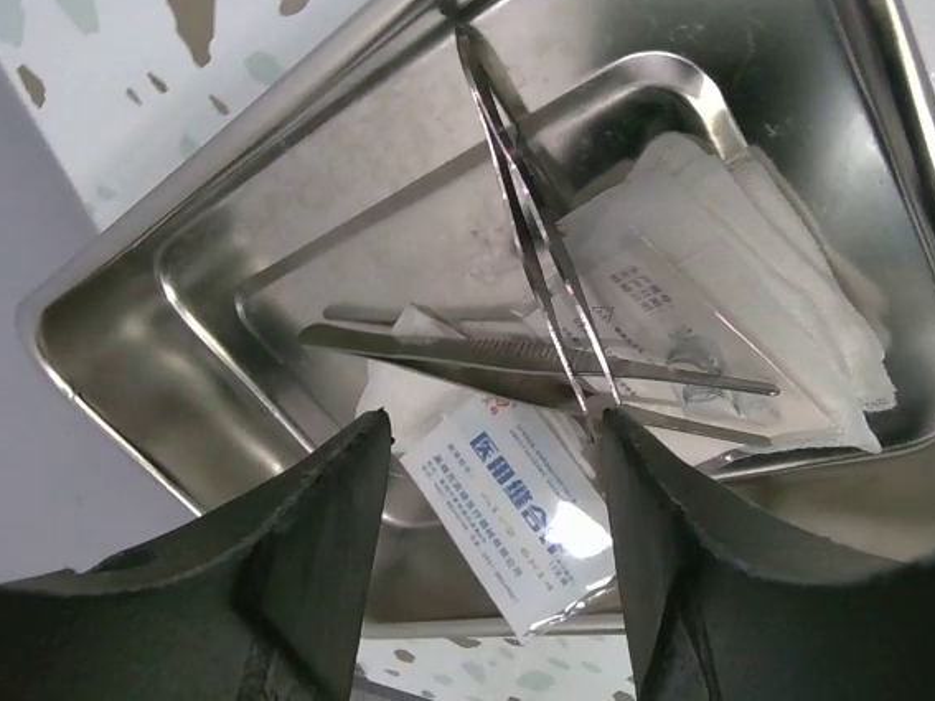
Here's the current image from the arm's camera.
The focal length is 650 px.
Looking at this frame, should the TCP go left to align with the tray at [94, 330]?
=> yes
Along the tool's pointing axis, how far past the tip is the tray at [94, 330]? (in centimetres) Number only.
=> 5.2
